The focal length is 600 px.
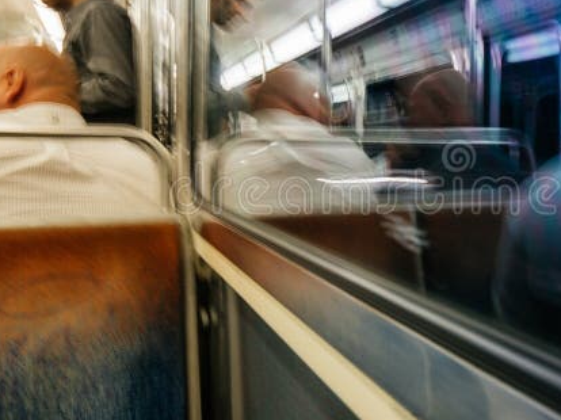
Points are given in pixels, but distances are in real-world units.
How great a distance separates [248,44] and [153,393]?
1.80m

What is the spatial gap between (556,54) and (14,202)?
2250 mm

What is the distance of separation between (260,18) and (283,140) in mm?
1520

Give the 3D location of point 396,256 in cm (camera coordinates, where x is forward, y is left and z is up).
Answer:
(162, -32, -13)

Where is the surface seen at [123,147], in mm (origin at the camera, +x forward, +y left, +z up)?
(1813, 441, 186)

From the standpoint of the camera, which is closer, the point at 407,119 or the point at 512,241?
the point at 512,241

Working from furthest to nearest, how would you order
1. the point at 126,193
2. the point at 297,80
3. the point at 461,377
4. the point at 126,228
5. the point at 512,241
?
1. the point at 297,80
2. the point at 126,193
3. the point at 126,228
4. the point at 512,241
5. the point at 461,377

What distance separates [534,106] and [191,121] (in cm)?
144

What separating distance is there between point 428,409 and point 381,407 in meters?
0.06

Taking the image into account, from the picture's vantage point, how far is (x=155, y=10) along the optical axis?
10.2 ft

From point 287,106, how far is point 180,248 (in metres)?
0.77

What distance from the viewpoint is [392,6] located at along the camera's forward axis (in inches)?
120

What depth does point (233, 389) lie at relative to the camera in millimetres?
1393

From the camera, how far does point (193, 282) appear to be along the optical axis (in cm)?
155

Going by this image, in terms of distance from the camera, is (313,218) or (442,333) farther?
(313,218)

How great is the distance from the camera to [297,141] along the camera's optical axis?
1.95 meters

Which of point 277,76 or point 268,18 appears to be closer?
point 277,76

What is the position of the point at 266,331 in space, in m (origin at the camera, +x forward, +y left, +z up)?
(1.11, 0.02, -0.22)

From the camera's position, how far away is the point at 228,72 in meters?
2.38

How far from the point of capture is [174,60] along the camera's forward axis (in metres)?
2.49

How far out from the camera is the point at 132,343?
4.75 ft

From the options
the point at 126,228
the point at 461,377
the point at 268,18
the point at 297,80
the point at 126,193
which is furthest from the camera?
the point at 268,18

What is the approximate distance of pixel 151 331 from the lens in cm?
147
